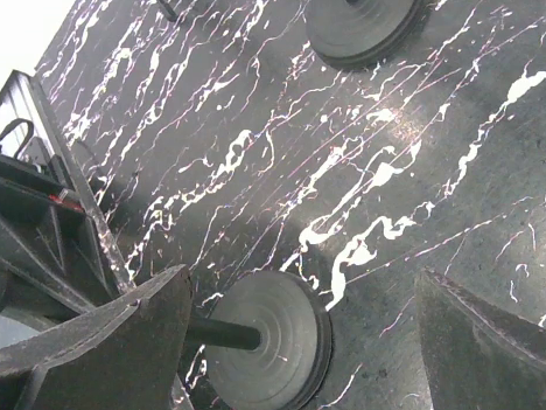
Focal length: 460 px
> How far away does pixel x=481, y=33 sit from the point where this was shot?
315 millimeters
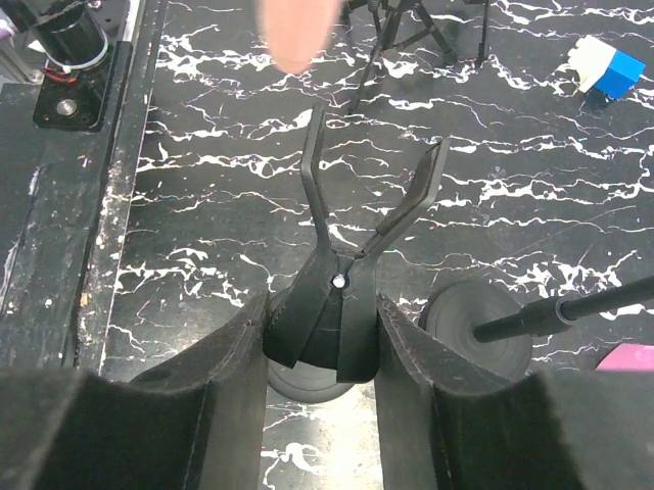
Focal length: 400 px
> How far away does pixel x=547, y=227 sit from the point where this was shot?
436 millimeters
